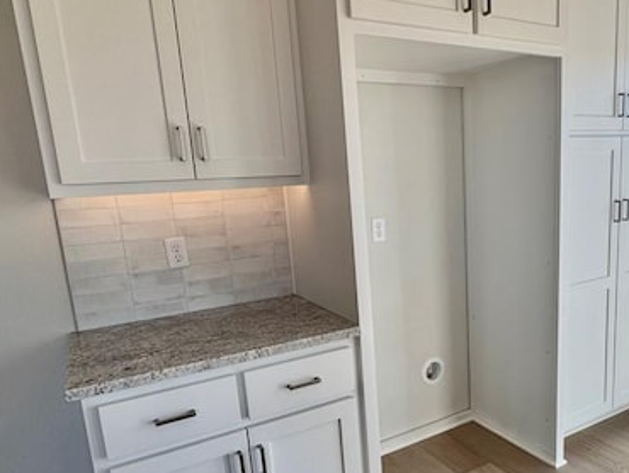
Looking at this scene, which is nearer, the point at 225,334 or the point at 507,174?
the point at 225,334

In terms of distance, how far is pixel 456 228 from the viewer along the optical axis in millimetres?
2593

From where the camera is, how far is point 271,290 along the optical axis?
221 cm

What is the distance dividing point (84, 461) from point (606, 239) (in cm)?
245

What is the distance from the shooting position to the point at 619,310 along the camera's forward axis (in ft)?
7.77

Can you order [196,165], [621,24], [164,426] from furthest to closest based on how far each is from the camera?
[621,24] > [196,165] > [164,426]

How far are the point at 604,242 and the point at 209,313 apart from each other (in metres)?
1.84

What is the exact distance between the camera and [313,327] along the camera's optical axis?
1.74 metres

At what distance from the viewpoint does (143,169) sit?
1.74m

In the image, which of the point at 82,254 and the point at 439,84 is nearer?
the point at 82,254

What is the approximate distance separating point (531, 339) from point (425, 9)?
1.51m

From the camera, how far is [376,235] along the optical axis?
241 cm

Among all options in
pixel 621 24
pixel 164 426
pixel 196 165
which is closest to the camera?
pixel 164 426

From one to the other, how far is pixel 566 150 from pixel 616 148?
16.9 inches

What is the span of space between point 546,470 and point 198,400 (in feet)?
5.50

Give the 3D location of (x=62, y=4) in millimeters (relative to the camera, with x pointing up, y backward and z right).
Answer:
(653, -1644, -700)

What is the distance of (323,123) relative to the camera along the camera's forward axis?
180 centimetres

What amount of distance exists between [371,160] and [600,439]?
1849 millimetres

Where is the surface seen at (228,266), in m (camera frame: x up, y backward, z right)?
(-0.13, -2.14, -0.33)

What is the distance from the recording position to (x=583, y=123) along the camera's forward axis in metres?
2.15

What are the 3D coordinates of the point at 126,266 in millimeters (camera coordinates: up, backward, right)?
(-120, -2006, -676)

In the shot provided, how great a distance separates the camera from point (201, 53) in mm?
1792

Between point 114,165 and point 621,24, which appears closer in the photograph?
point 114,165
